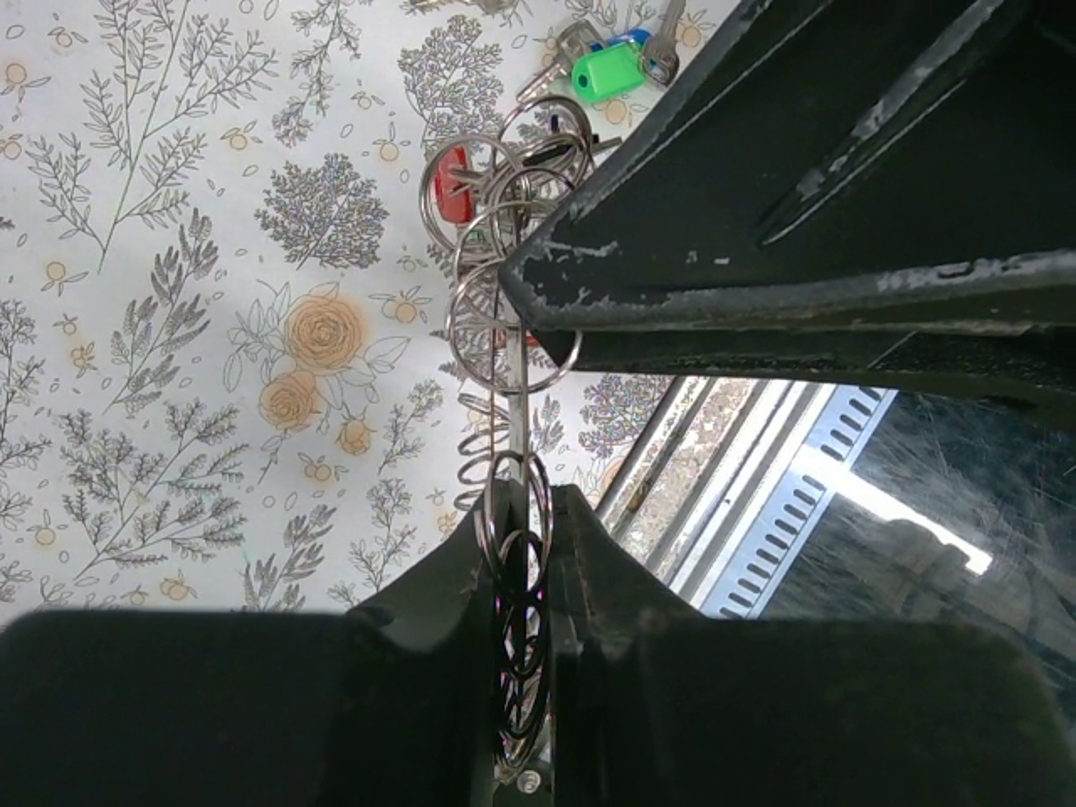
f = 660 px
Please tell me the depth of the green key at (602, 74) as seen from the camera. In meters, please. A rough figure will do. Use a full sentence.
The green key at (602, 74) sits 0.33 m from the camera.
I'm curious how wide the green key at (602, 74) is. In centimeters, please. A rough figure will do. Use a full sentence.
A gripper closing on the green key at (602, 74) needs an opening of about 2 cm.
